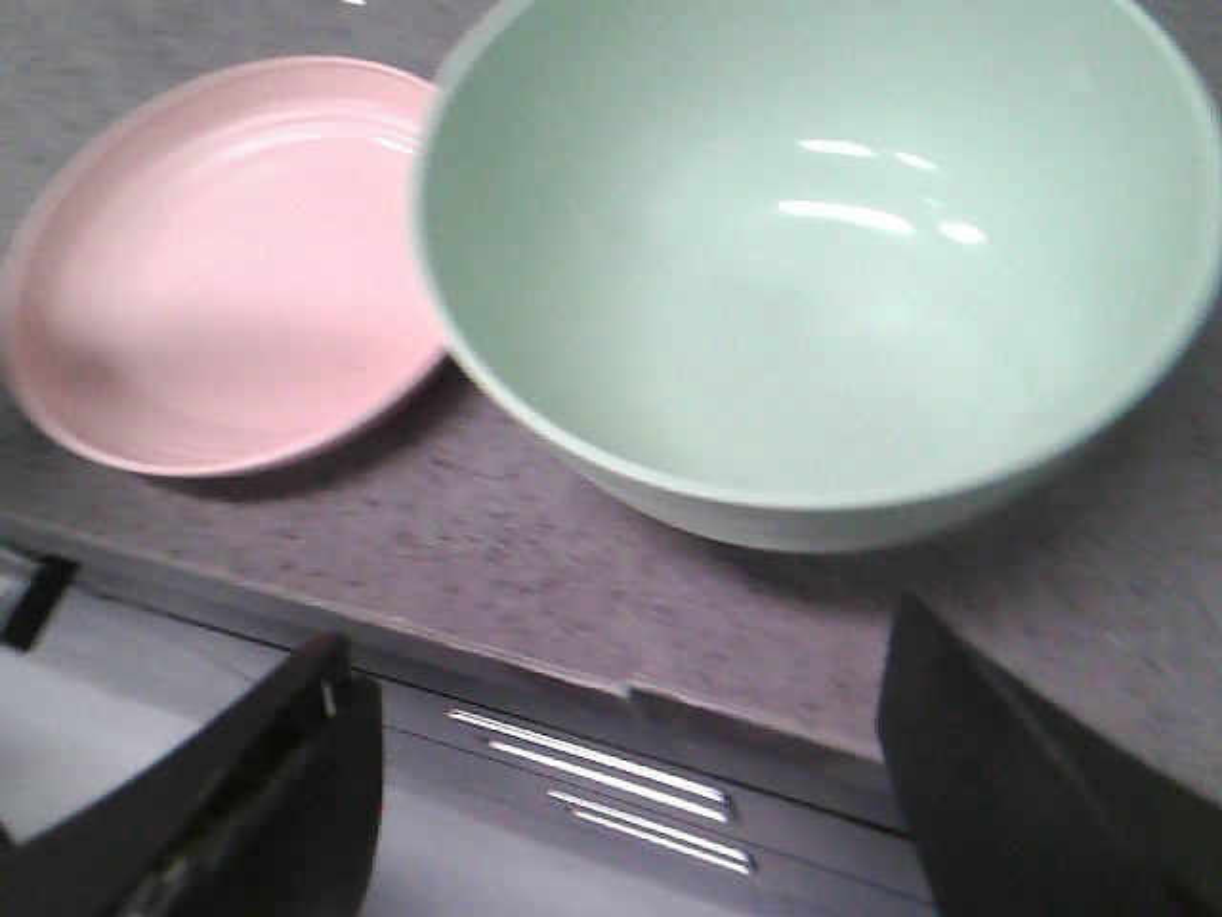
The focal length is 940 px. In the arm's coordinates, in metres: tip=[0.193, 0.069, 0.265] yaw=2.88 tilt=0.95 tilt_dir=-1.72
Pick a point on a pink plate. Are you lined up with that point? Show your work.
Pink plate: pixel (218, 310)
Spot straight below the gripper: (730, 885)
Gap right in the image ~ -0.182 m
Gap up in the image ~ 0.211 m
Image right, in the arm's axes = (cos(yaw), sin(yaw)) = (cos(2.88), sin(2.88)) = (-0.966, 0.259)
Image up, in the arm's axes = (-sin(yaw), cos(yaw)) = (-0.259, -0.966)
Move = gap right * image right + gap up * image up = -0.182 * (-0.966, 0.259) + 0.211 * (-0.259, -0.966) = (0.121, -0.251) m
Target = tip + move = (0.193, 0.069) + (0.121, -0.251) = (0.314, -0.182) m
Distance to move = sqrt(0.121**2 + (-0.251)**2) = 0.279 m
Lined up (within 0.02 m)? 0.279 >= 0.02, so no
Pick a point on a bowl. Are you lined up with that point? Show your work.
Bowl: pixel (812, 268)
Spot straight below the gripper: (730, 885)
Gap right in the image ~ 0.047 m
Gap up in the image ~ 0.189 m
Image right, in the arm's axes = (cos(yaw), sin(yaw)) = (cos(2.88), sin(2.88)) = (-0.966, 0.259)
Image up, in the arm's axes = (-sin(yaw), cos(yaw)) = (-0.259, -0.966)
Move = gap right * image right + gap up * image up = 0.047 * (-0.966, 0.259) + 0.189 * (-0.259, -0.966) = (-0.094, -0.170) m
Target = tip + move = (0.193, 0.069) + (-0.094, -0.170) = (0.099, -0.101) m
Distance to move = sqrt((-0.094)**2 + (-0.170)**2) = 0.194 m
Lined up (within 0.02 m)? 0.194 >= 0.02, so no
